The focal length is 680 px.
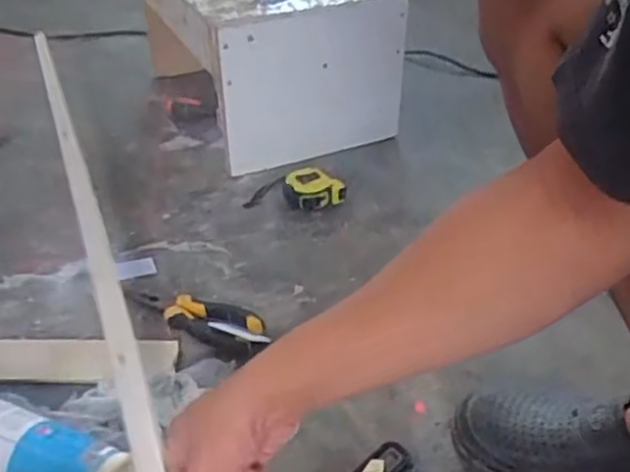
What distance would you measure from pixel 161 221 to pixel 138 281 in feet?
0.44

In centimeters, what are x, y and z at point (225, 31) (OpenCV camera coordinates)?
(-11.1, -25.5, 87.3)

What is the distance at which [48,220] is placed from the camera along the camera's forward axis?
903 mm

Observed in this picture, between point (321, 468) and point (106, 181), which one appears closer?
point (321, 468)

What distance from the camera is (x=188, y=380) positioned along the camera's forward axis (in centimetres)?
69.3

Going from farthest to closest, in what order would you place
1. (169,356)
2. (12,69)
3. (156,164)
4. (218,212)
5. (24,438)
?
(12,69) > (156,164) > (218,212) > (169,356) > (24,438)

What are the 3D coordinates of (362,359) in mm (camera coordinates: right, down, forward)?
(32, 85, 466)

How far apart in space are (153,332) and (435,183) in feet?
1.59

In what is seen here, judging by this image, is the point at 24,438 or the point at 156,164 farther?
the point at 156,164

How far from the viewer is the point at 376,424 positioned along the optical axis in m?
0.67

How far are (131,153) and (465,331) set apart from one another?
0.76 m

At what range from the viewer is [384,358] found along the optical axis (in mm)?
466

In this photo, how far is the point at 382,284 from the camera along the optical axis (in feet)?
1.52

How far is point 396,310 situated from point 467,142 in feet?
2.19

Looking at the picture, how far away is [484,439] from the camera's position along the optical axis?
60.5 centimetres

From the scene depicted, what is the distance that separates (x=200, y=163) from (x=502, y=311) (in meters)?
0.73

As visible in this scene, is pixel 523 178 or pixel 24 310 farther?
pixel 24 310

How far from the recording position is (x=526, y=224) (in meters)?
0.42

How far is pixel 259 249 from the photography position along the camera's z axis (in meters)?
0.90

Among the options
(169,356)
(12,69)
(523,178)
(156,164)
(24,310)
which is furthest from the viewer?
(12,69)

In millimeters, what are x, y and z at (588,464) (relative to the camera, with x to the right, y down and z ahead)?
(237, 198, 579)

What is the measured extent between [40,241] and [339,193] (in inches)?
15.76

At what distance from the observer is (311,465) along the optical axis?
0.64 metres
